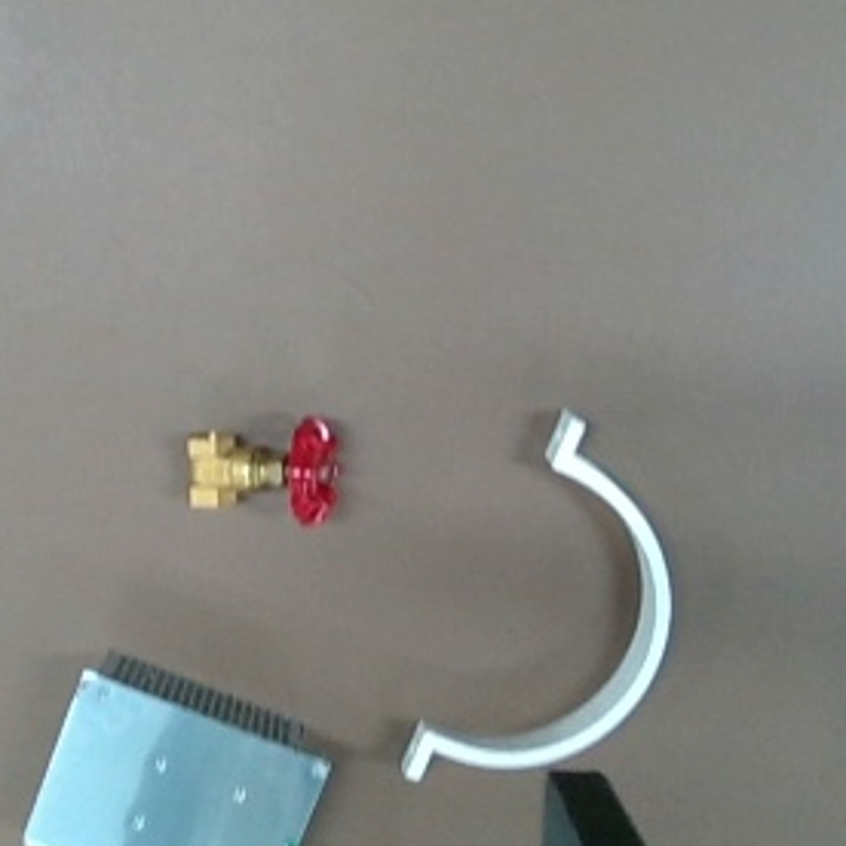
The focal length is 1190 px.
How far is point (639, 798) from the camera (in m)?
0.614
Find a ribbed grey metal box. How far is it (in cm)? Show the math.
Position in the image: (179, 795)
Edge pixels: (58, 745), (301, 838)
Size in the image = sqrt((301 - 58)**2 + (838 - 745)**2) = 260 px
Physical size ~ 12.9 cm
Distance = focal length * physical size / size in the image = 1190 * 12.9 / 260 = 59.0 cm
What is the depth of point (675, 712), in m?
0.608
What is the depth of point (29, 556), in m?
0.614
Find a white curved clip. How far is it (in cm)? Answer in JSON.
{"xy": [547, 743], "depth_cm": 59.1}
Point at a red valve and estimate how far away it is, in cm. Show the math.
Position in the image: (314, 442)
Edge pixels: (312, 418), (312, 525)
Size in the image = 525 - 418 = 107 px
Physical size ~ 5.1 cm
Distance = focal length * physical size / size in the image = 1190 * 5.1 / 107 = 56.7 cm
